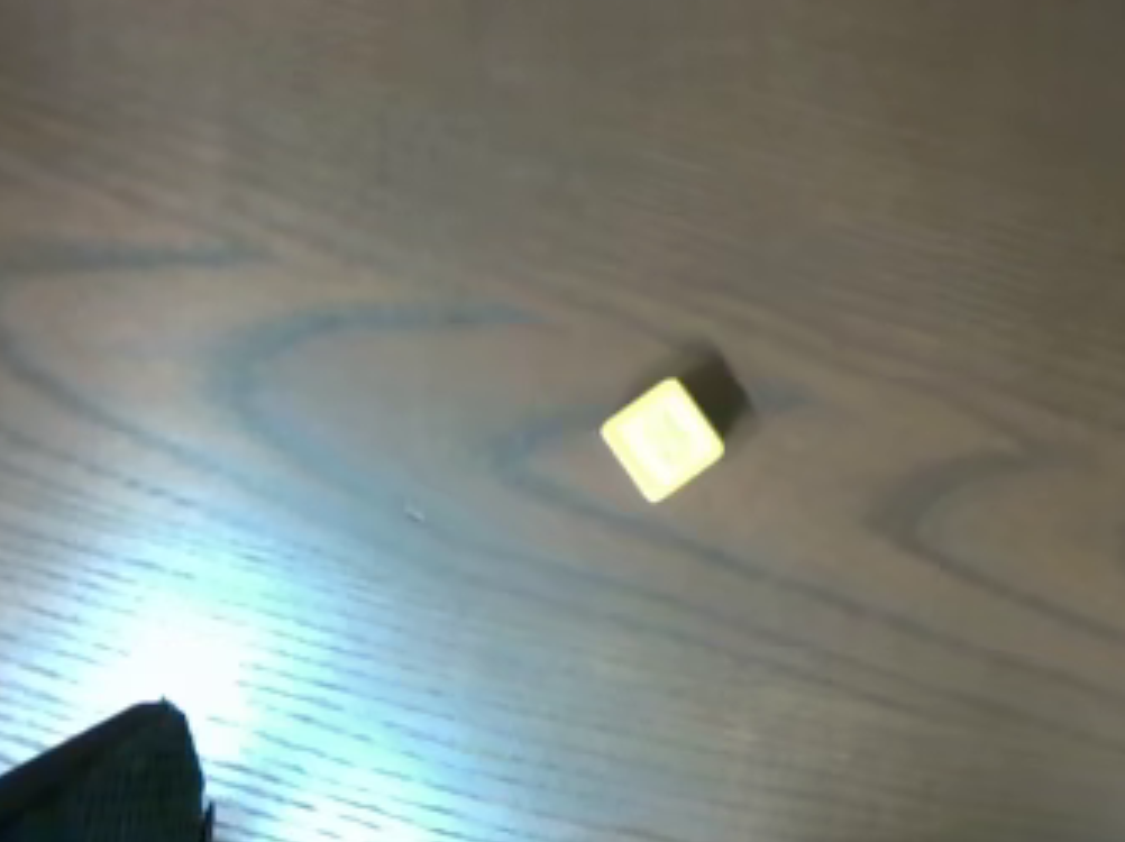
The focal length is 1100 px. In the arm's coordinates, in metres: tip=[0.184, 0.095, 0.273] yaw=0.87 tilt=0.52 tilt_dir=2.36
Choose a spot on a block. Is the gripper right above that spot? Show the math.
Block: at (661, 436)
Going straight down, the gripper lands at: (677, 561)
Offset right in the picture: about -0.006 m
Offset up in the picture: about 0.042 m
Picture right, in the arm's axes = (cos(yaw), sin(yaw)) = (cos(0.87), sin(0.87)) = (0.645, 0.764)
Picture up, in the arm's axes = (-sin(yaw), cos(yaw)) = (-0.764, 0.645)
Move = offset right * picture right + offset up * picture up = -0.006 * (0.645, 0.764) + 0.042 * (-0.764, 0.645) = (-0.036, 0.023) m
Goal = tip + move = (0.184, 0.095) + (-0.036, 0.023) = (0.148, 0.118) m
Distance to move = sqrt((-0.036)^2 + 0.023^2) = 0.043 m
Lined up (within 0.02 m)? 0.043 >= 0.02, so no
